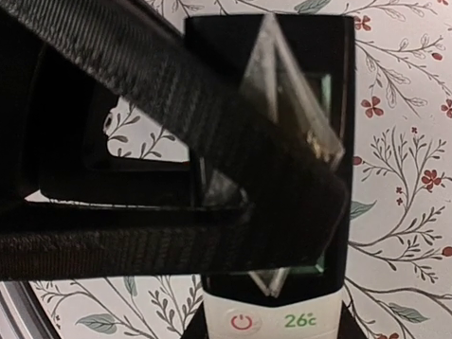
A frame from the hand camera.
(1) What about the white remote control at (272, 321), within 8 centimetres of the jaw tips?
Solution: Yes
